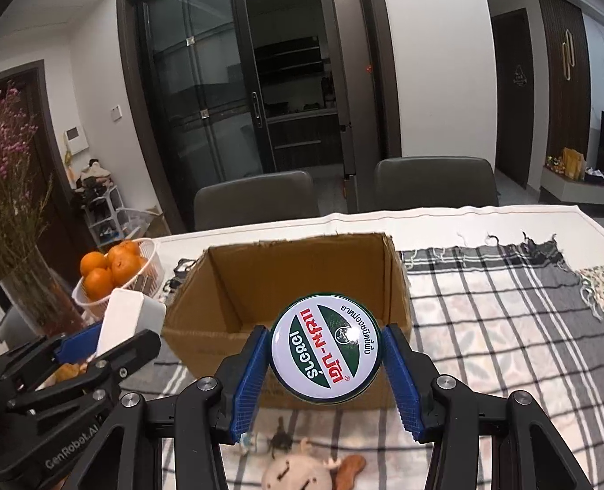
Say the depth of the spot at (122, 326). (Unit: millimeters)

138 mm

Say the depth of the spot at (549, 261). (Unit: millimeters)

370 mm

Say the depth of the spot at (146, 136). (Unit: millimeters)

1450 mm

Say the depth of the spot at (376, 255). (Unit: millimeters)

306 mm

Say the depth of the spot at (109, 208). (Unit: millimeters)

1490 mm

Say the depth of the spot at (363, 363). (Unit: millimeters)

97 mm

